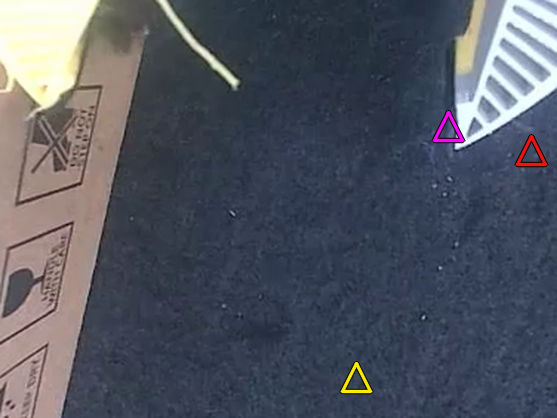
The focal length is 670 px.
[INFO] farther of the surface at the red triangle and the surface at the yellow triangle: surface at the yellow triangle
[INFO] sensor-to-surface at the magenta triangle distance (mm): 148
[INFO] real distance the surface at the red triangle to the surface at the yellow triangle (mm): 70
